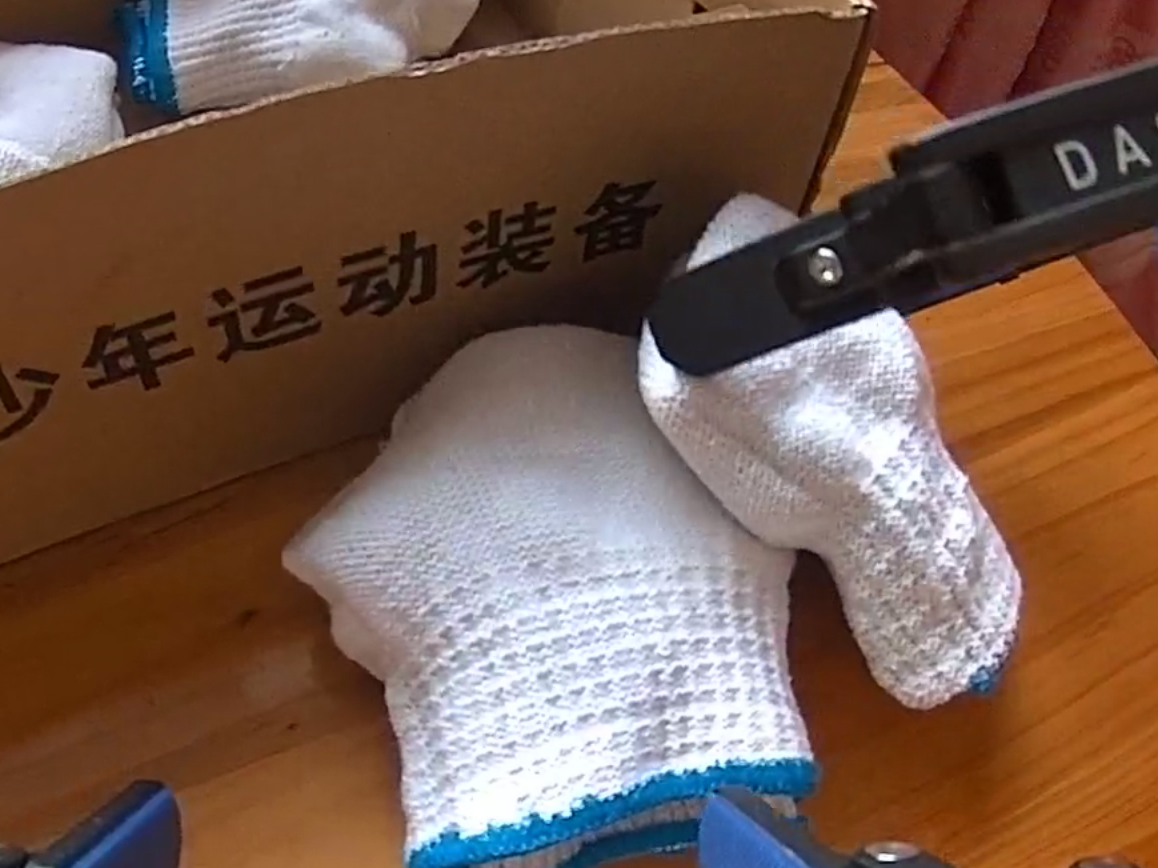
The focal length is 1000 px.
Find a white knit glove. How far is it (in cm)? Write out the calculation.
Location: (567, 626)
Opposite edges: (376, 675), (739, 529)
Size in the image = √((739 − 376)² + (675 − 529)²) = 391 px
Physical size ≈ 8.0 cm
Depth = focal length × physical size / size in the image = 1000 × 8.0 / 391 = 20.5 cm
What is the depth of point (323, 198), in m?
0.18
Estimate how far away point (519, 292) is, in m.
0.23
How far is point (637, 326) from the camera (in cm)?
26.0
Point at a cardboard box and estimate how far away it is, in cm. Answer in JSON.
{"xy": [225, 295], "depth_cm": 19.5}
